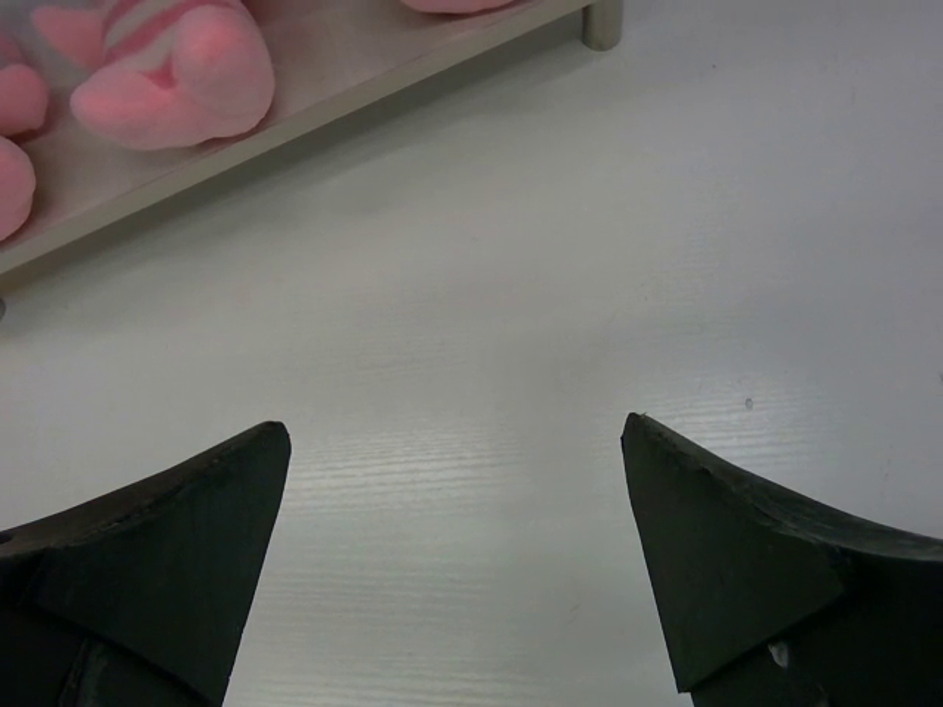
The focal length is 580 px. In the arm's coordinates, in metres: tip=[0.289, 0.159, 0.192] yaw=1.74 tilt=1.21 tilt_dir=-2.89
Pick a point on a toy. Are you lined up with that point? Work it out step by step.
Toy: at (181, 69)
Spot straight below the gripper: (533, 495)
Offset right in the picture ≈ -0.130 m
Offset up in the picture ≈ 0.174 m
Picture right, in the arm's axes = (cos(yaw), sin(yaw)) = (cos(1.74), sin(1.74)) = (-0.168, 0.986)
Picture up, in the arm's axes = (-sin(yaw), cos(yaw)) = (-0.986, -0.168)
Move = offset right × picture right + offset up × picture up = -0.130 × (-0.168, 0.986) + 0.174 × (-0.986, -0.168) = (-0.150, -0.157) m
Target = tip + move = (0.289, 0.159) + (-0.150, -0.157) = (0.139, 0.002) m
Length of the move = √((-0.150)² + (-0.157)²) = 0.217 m
Lined up (within 0.02 m)? 0.217 ≥ 0.02, so no
